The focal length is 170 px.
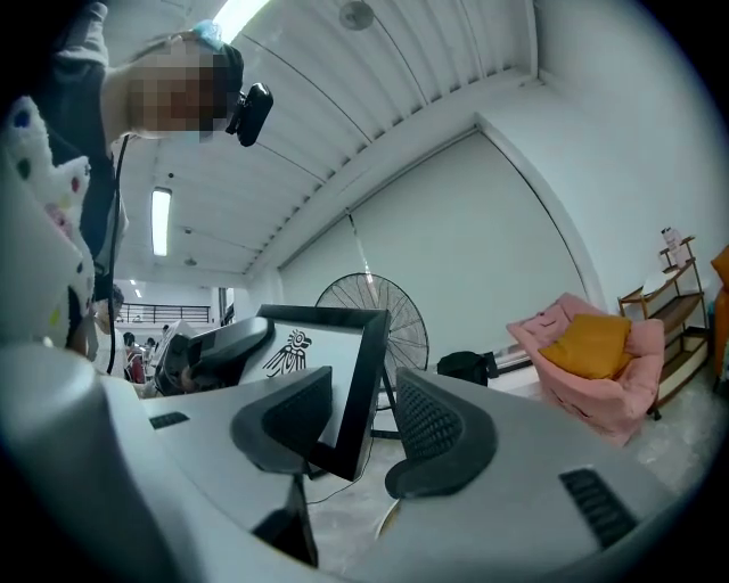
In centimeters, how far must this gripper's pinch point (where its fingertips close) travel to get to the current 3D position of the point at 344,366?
1.8

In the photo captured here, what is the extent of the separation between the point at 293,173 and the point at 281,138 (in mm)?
454

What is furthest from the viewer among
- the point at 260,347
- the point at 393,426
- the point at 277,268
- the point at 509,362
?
the point at 277,268

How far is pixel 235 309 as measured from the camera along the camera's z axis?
392.3 centimetres

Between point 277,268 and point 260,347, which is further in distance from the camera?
point 277,268

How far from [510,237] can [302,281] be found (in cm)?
257.3

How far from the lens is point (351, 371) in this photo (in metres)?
0.117

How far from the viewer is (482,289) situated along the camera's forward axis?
4.029ft

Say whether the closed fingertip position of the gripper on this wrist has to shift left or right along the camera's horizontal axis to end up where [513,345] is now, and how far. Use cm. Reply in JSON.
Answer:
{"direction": "right", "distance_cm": 116.1}

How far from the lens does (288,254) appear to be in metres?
2.690

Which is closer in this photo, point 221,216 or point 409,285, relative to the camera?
point 409,285

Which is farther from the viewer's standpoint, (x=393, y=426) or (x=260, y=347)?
(x=393, y=426)

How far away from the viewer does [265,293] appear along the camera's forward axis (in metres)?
2.812

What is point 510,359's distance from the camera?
3.677 feet

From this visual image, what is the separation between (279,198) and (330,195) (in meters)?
0.714

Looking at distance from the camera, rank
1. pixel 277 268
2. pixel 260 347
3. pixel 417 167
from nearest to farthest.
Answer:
pixel 260 347 → pixel 417 167 → pixel 277 268

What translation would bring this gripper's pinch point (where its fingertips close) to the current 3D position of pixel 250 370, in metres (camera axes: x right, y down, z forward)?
(-0.105, 0.028, 0.033)

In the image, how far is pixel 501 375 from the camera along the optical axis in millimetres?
1104

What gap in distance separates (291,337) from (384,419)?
178.1 cm

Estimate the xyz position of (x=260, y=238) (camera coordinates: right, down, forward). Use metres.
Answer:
(-1.724, -0.797, 2.516)

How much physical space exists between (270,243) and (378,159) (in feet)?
7.036

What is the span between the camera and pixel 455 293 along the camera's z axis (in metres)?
1.350

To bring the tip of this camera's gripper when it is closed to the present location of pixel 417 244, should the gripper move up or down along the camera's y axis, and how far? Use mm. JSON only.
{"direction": "up", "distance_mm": 458}

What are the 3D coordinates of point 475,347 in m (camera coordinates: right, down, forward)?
(0.892, 0.494, 1.222)

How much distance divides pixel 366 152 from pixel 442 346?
2.133 metres

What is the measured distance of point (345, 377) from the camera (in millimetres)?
115

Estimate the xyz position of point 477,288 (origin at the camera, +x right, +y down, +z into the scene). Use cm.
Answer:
(90.3, 1.2, 124.8)
